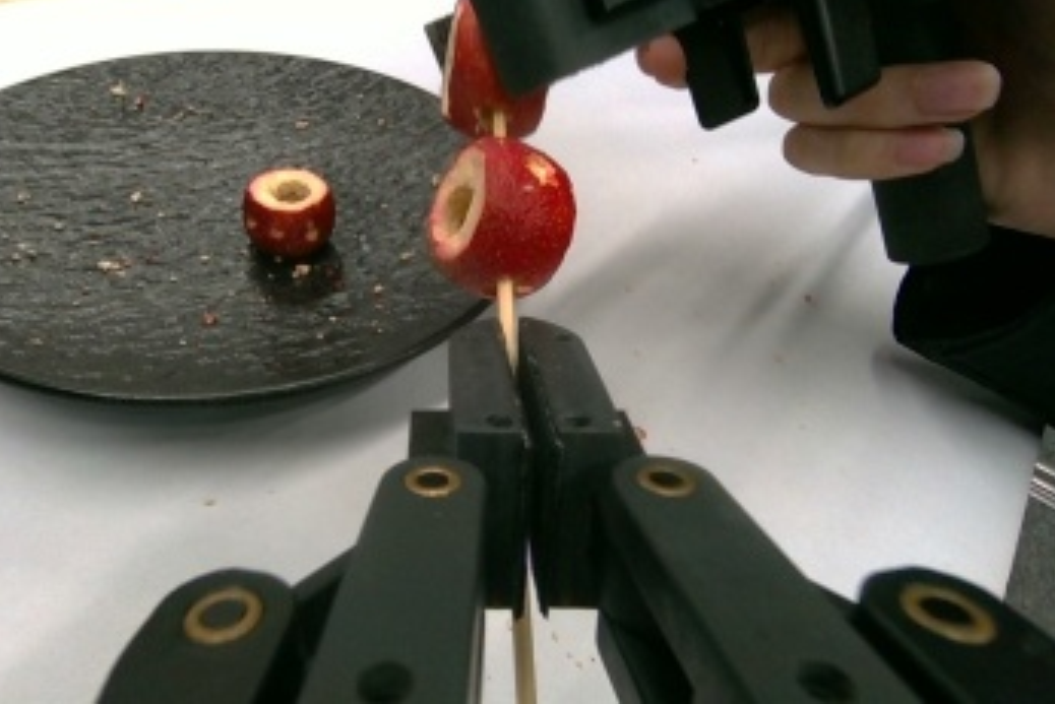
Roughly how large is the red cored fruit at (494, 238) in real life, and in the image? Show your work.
True size: about 2.6 cm
Opposite edges: (473, 292), (531, 147)
Size in the image = sqrt((531 - 473)^2 + (292 - 147)^2) = 156 px
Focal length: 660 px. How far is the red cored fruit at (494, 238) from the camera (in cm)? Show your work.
Depth = focal length * true size / size in the image = 660 * 2.6 / 156 = 11.0 cm
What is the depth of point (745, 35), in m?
0.181
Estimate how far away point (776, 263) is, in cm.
26.8
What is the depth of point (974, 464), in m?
0.200
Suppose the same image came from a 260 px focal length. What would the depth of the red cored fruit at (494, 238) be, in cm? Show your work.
Depth = focal length * true size / size in the image = 260 * 2.6 / 156 = 4.3 cm
